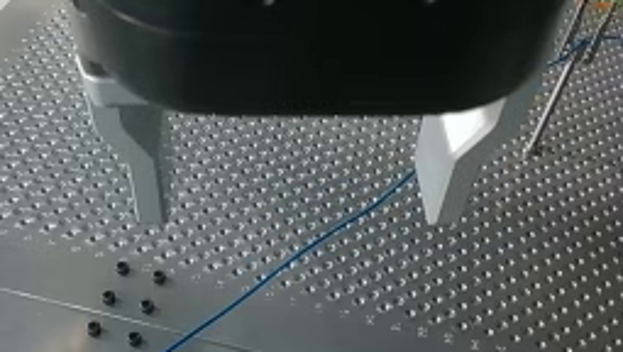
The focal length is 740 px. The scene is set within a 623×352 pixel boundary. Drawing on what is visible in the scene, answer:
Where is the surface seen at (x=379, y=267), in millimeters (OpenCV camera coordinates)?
(56, 76, 623)

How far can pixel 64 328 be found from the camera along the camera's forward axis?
1.727ft

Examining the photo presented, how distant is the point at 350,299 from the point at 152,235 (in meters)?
0.17

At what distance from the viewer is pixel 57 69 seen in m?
0.75

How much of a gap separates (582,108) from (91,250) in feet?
1.82

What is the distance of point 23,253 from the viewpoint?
57.2 centimetres

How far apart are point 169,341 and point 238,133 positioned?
25.2 centimetres

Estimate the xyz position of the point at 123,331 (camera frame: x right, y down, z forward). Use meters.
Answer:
(-0.138, 0.114, 0.533)

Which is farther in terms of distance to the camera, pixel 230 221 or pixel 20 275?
pixel 230 221

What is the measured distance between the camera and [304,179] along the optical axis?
68.9cm

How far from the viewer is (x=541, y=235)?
2.239 feet

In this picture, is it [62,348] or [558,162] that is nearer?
[62,348]

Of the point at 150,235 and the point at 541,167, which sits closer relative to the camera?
the point at 150,235

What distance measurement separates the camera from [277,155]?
0.71 meters

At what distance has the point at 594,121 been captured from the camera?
0.83m

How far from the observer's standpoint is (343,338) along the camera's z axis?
1.847 feet

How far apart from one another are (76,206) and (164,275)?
0.11 m

